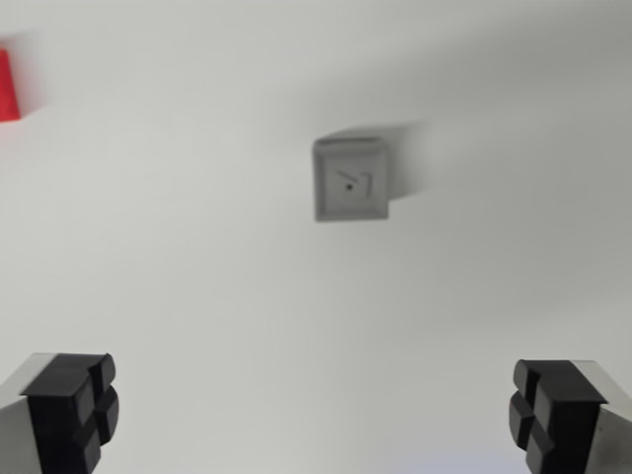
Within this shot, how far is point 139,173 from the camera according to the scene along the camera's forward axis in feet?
1.334

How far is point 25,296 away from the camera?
439 mm

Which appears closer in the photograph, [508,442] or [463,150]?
[463,150]

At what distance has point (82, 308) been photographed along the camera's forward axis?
17.36 inches

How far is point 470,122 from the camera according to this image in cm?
39.2

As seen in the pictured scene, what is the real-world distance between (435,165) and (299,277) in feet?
0.483

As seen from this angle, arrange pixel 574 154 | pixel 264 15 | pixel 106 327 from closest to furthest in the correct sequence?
pixel 264 15 < pixel 574 154 < pixel 106 327

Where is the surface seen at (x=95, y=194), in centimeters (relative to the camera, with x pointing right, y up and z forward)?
(-18.7, 3.6, 41.2)

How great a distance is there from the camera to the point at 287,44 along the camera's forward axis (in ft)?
1.237

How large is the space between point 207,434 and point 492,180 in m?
0.346

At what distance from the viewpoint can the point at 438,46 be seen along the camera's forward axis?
376 millimetres

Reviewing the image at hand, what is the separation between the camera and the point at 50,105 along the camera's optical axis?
392mm

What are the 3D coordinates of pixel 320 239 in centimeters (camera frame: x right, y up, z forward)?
(-0.3, -0.1, 42.0)

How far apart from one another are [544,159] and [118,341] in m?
0.394

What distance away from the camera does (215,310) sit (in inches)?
17.32

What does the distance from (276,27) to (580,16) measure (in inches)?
8.77

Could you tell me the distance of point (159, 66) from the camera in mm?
383

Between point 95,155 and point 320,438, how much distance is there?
12.67 inches

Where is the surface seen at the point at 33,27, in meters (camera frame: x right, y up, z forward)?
(-0.218, 0.159, 0.377)

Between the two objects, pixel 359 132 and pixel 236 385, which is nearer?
pixel 359 132

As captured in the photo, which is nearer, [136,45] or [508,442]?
[136,45]

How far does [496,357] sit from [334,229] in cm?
18.8

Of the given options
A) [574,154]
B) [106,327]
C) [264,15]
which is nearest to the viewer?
[264,15]
